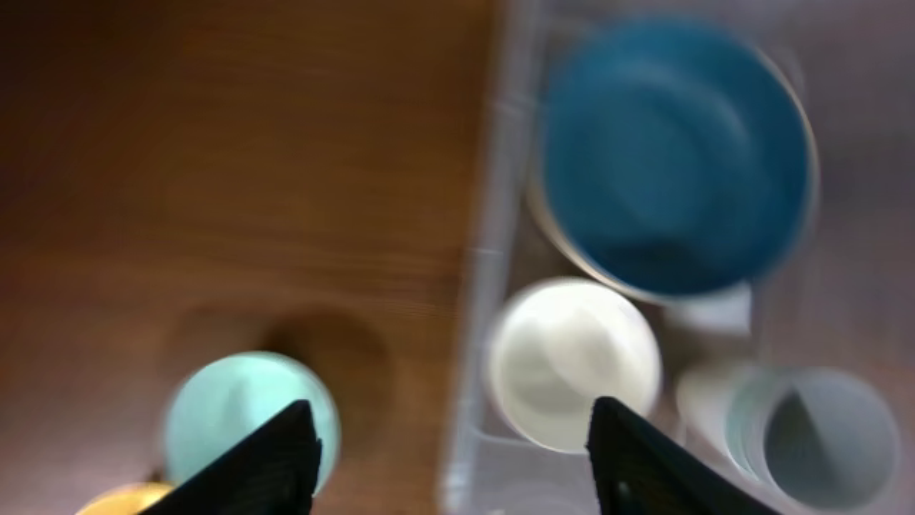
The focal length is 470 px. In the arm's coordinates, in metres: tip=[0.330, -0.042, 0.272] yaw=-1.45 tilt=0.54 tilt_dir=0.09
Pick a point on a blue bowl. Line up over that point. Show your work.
Blue bowl: at (678, 183)
Spot straight below the gripper: (452, 328)
Error right in the picture ≈ 0.179 m
Error up in the picture ≈ 0.116 m
Picture right, in the arm's axes = (cos(yaw), sin(yaw)) = (cos(-1.45), sin(-1.45)) = (0.121, -0.993)
Picture up, in the arm's axes = (-sin(yaw), cos(yaw)) = (0.993, 0.121)
Move = error right · picture right + error up · picture up = 0.179 · (0.121, -0.993) + 0.116 · (0.993, 0.121) = (0.137, -0.164) m
New position = tip + move = (0.330, -0.042) + (0.137, -0.164) = (0.467, -0.206) m
Distance to move = √(0.137² + (-0.164)²) = 0.214 m
Lined up already (within 0.02 m)? 0.214 ≥ 0.02, so no
